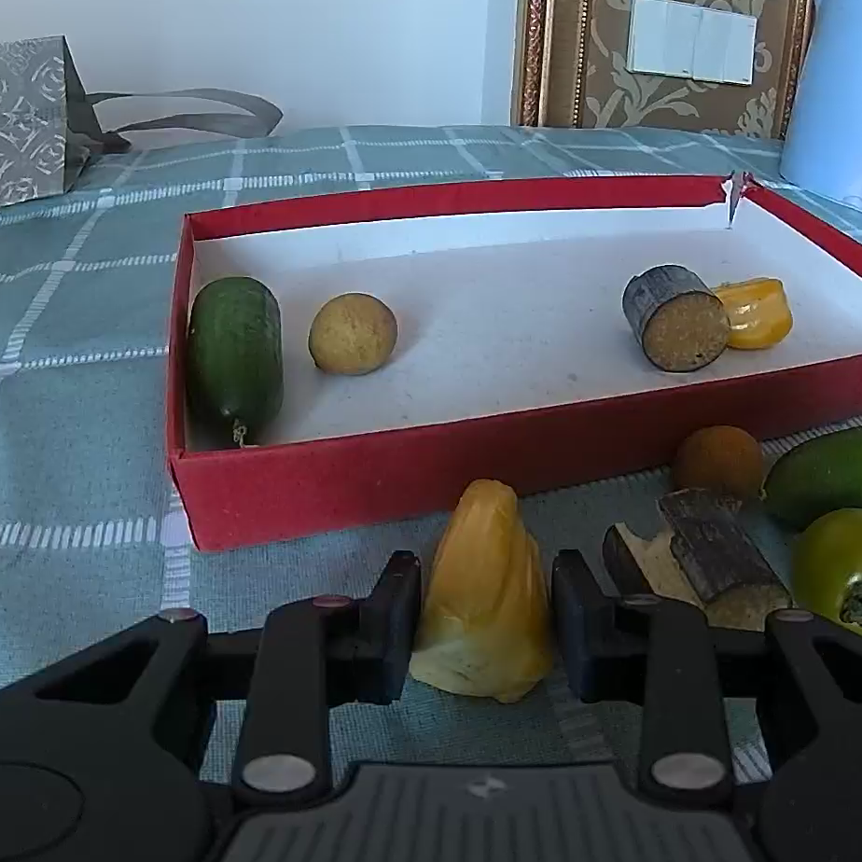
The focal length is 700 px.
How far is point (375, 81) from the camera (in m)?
0.73
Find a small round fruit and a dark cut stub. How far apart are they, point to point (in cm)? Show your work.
Small round fruit: at (351, 333), depth ≈ 23.8 cm
Dark cut stub: at (675, 333), depth ≈ 25.7 cm
Gap across the image ≈ 11.8 cm
Depth gap = 25.7 - 23.8 = 1.9 cm
Distance = √(gap across the image² + depth gap²) = √(11.8² + 1.9²) = 12.0 cm
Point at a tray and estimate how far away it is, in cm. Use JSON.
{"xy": [568, 448], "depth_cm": 19.6}
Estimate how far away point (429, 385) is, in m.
0.25
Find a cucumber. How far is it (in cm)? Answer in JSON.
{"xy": [234, 359], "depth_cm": 20.2}
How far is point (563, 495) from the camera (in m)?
0.21
